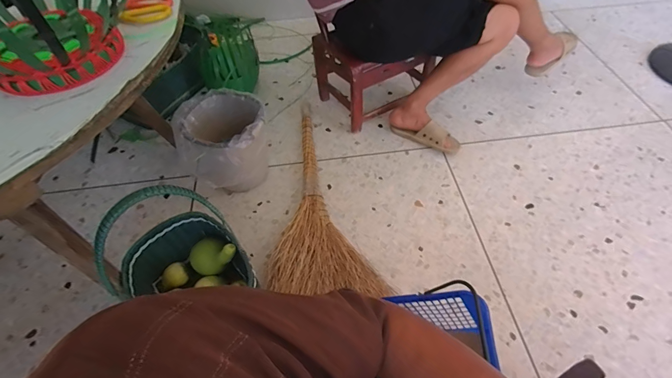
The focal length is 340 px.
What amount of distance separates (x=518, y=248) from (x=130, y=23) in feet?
3.679

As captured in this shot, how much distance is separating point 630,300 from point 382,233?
67.8 cm

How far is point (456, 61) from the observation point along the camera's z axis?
1165mm

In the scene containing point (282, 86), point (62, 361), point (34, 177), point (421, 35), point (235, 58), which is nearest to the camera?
point (62, 361)

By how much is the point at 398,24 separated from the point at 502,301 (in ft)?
2.782

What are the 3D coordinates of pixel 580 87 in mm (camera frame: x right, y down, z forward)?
(1033, -427, 1454)

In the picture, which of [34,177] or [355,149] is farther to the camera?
[355,149]

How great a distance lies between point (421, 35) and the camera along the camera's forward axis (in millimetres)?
1075

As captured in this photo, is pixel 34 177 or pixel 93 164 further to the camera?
pixel 93 164

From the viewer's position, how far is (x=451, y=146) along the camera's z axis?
123.9 centimetres

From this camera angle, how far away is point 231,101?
1.082m

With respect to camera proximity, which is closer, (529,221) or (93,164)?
(529,221)

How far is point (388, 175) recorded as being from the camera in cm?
120.8

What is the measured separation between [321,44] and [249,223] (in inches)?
26.87

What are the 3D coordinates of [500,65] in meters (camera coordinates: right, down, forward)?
(0.748, -0.560, 1.569)

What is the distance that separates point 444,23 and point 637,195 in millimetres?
846

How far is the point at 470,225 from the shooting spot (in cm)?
107.4

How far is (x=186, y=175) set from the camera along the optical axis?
1263 millimetres

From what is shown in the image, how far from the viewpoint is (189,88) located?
58.82 inches

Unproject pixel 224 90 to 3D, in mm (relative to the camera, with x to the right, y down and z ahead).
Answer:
(-354, -310, 1089)

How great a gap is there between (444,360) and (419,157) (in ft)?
3.209

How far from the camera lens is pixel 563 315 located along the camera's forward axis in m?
0.902

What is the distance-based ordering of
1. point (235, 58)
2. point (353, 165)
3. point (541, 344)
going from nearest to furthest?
point (541, 344), point (353, 165), point (235, 58)
